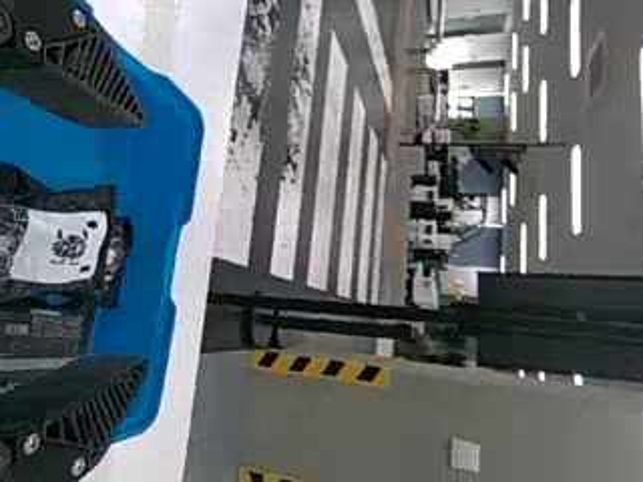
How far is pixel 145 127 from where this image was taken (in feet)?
1.46

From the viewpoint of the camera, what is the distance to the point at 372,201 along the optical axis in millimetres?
5901

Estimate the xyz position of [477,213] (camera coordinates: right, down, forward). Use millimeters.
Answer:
(3488, -611, 9959)

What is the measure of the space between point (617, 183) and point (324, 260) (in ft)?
11.28

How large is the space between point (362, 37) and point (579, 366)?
4424mm

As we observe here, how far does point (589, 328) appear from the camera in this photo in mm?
1404

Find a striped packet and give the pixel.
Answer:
[11, 336]

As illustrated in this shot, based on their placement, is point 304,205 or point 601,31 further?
point 601,31

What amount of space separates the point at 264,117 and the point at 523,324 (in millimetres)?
1791

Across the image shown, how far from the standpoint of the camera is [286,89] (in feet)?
9.36

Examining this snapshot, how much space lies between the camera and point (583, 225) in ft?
20.00

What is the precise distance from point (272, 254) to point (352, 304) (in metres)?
1.21

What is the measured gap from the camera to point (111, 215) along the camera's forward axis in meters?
0.34

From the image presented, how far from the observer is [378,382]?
2263mm

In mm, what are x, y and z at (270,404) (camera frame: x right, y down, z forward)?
(-285, 905, 2398)

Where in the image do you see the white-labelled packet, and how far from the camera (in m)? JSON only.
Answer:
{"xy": [65, 248], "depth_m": 0.302}

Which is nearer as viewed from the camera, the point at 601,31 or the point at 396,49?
the point at 601,31

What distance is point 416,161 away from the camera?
288.57 inches

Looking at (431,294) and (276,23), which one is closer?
(276,23)
